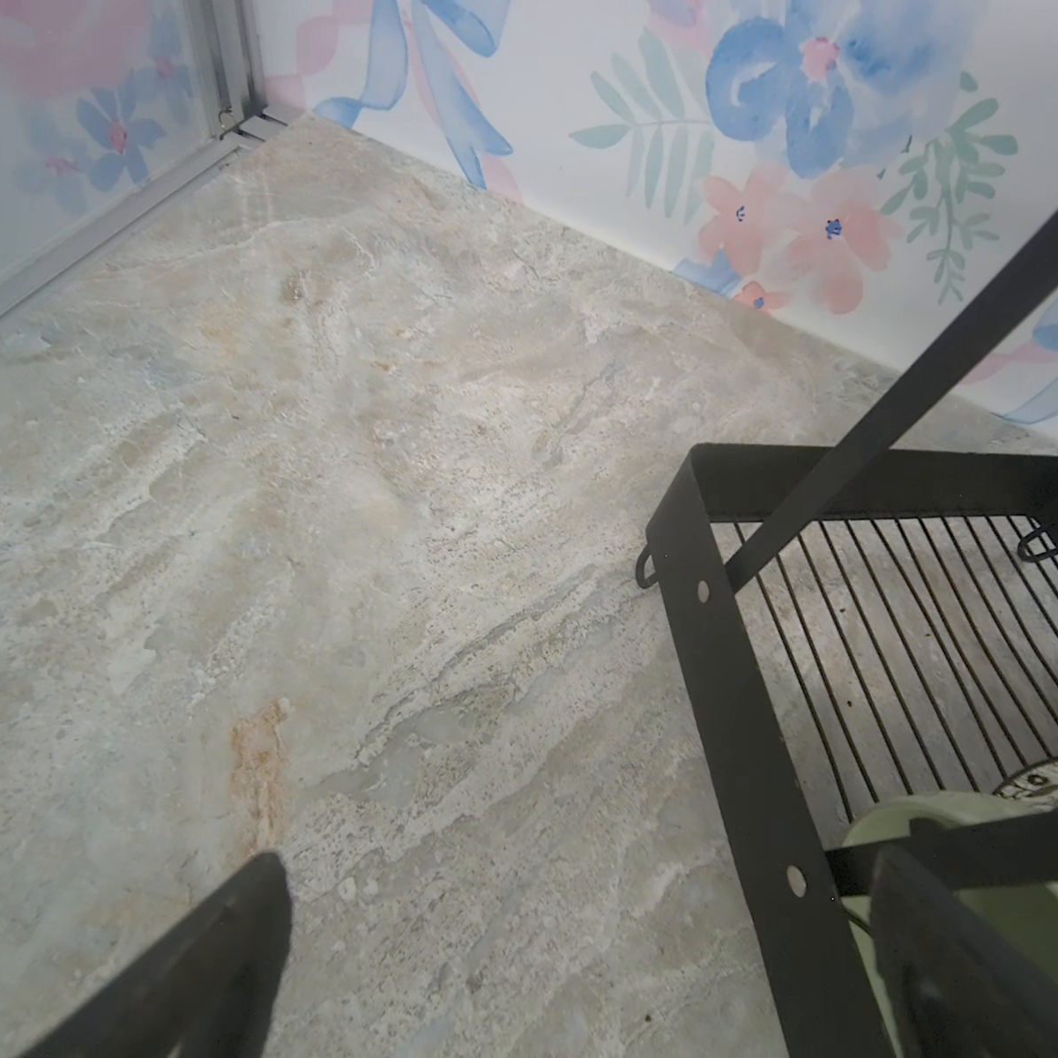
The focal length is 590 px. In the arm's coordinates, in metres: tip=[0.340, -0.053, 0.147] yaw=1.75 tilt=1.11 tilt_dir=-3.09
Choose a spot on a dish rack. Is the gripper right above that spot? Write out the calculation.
Dish rack: pixel (973, 614)
Where the gripper would land: (472, 949)
Error right in the picture ≈ 0.269 m
Error up in the picture ≈ 0.152 m
Picture right, in the arm's axes = (cos(yaw), sin(yaw)) = (cos(1.75), sin(1.75)) = (-0.178, 0.984)
Picture up, in the arm's axes = (-sin(yaw), cos(yaw)) = (-0.984, -0.178)
Move = error right · picture right + error up · picture up = 0.269 · (-0.178, 0.984) + 0.152 · (-0.984, -0.178) = (-0.197, 0.238) m
Target = tip + move = (0.340, -0.053) + (-0.197, 0.238) = (0.143, 0.185) m
Distance to move = √((-0.197)² + 0.238²) = 0.309 m
Lined up (within 0.02 m)? 0.309 ≥ 0.02, so no
